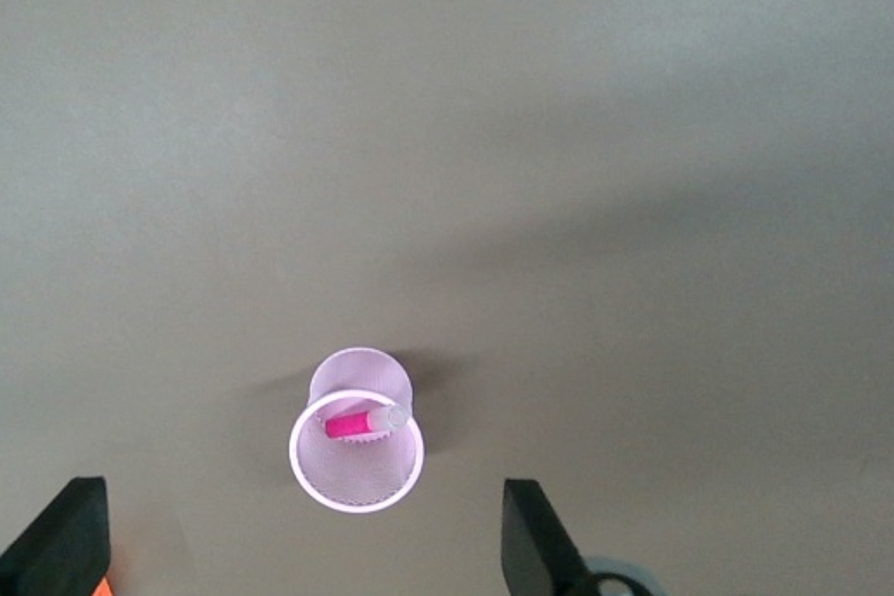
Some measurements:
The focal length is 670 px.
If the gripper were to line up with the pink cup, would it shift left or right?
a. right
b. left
a

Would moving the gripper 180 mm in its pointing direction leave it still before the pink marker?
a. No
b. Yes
b

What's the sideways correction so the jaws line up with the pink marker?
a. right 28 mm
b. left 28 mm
a

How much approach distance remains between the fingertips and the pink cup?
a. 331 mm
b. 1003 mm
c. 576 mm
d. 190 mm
a

